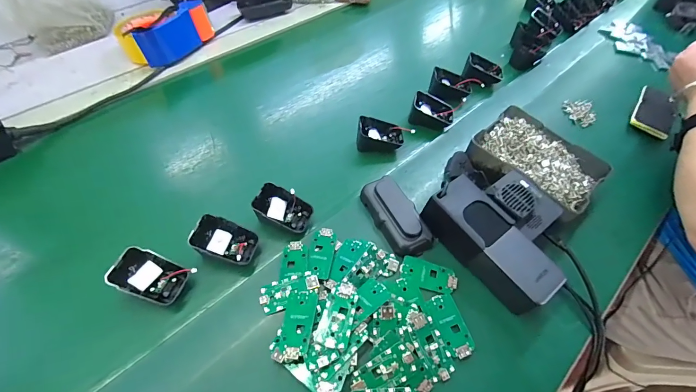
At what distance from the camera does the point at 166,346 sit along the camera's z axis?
344mm

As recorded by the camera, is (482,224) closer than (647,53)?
Yes

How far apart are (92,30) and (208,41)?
21.7 centimetres

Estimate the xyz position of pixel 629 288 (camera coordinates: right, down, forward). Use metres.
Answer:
(0.460, 0.151, 0.549)

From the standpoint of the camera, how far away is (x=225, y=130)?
73.0 cm

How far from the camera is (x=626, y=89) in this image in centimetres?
61.4

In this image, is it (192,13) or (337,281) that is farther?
(192,13)

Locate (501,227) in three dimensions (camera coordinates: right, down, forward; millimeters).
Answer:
(171, 34, 373)

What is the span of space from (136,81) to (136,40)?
0.066 metres

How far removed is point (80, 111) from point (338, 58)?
52.5 centimetres

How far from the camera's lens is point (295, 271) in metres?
0.374

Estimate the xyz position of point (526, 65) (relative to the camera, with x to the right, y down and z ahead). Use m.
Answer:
(0.348, -0.254, 0.654)

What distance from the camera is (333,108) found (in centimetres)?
56.4

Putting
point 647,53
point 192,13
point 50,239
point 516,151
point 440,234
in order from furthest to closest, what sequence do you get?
point 647,53
point 192,13
point 50,239
point 516,151
point 440,234

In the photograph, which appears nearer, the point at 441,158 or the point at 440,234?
the point at 440,234

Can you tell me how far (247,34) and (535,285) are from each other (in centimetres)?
68.3

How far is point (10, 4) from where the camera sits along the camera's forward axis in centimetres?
54.0

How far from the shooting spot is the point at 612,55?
0.688 meters

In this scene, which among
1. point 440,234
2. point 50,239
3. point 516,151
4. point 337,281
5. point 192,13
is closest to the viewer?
point 337,281

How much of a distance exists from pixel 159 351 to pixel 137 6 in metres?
0.758

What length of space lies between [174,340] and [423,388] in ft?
0.838

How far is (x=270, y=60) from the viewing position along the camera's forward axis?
0.744 metres

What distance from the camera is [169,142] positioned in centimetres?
65.8
